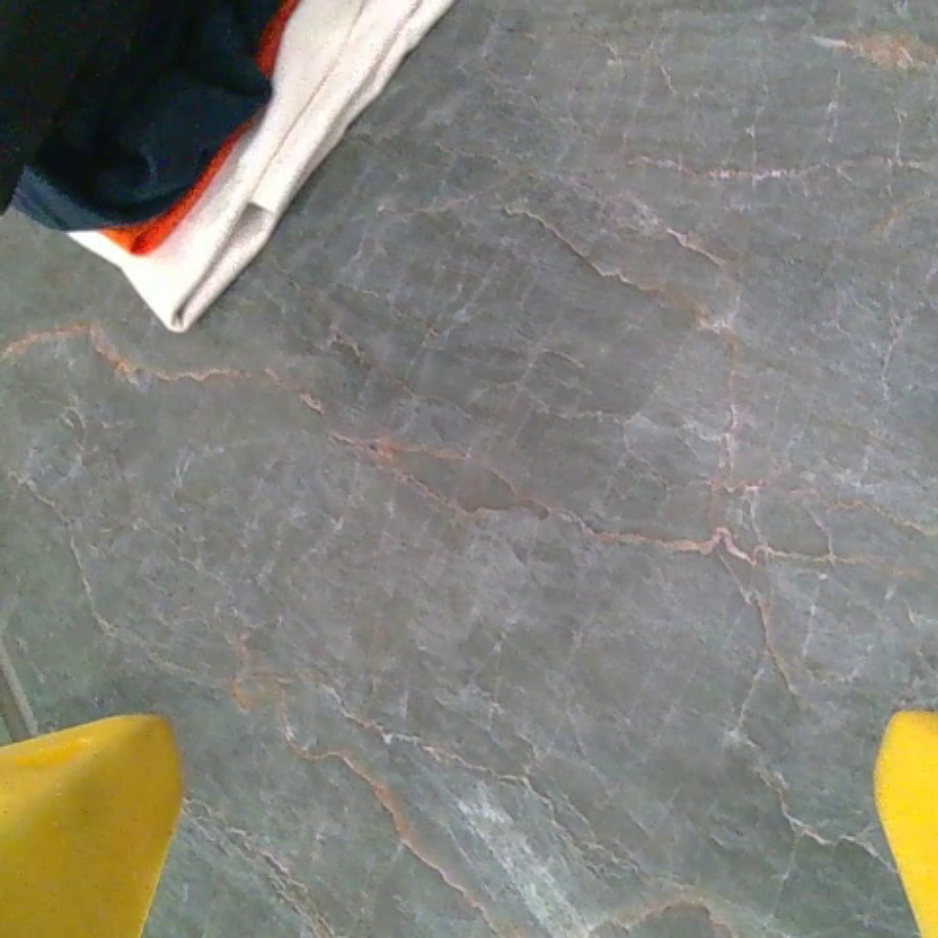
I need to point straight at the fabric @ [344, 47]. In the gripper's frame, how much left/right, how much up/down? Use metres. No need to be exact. left: 0.08 metres, up: 0.09 metres
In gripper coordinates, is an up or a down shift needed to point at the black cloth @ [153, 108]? up
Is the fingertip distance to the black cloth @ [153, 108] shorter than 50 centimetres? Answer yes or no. yes
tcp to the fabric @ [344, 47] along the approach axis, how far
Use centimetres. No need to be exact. about 29 centimetres
